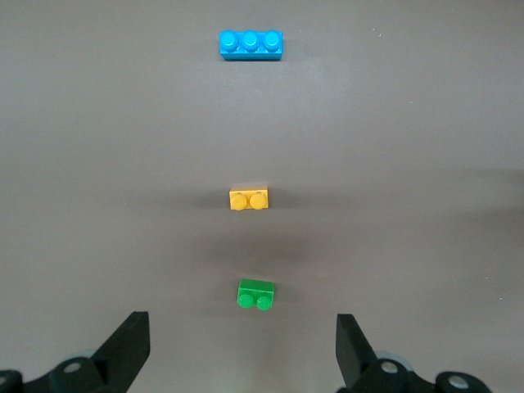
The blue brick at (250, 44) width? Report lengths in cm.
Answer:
4.6 cm
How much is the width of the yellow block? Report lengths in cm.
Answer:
3.4 cm
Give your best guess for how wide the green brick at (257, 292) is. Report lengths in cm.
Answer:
6.0 cm
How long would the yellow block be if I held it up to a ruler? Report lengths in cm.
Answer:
6.0 cm
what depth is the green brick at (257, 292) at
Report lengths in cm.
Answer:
55.4 cm
